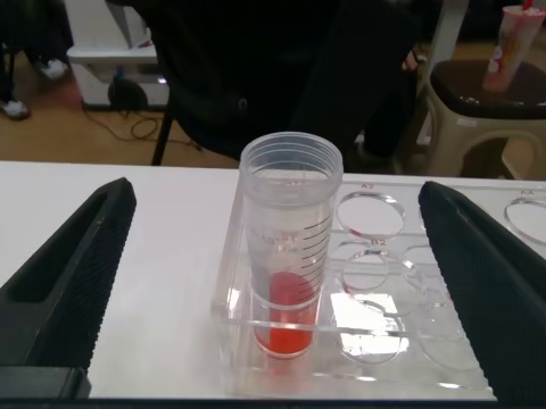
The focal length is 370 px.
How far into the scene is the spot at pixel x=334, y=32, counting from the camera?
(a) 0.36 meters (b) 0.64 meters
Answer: b
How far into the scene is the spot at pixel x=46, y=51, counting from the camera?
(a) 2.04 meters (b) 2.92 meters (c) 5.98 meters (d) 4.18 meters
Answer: a
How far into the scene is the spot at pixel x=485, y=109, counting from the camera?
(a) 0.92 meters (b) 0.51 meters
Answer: a
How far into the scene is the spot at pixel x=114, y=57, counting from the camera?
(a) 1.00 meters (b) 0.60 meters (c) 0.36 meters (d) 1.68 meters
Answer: d
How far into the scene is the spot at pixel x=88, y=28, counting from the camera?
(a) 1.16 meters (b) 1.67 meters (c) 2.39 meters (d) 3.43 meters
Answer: b
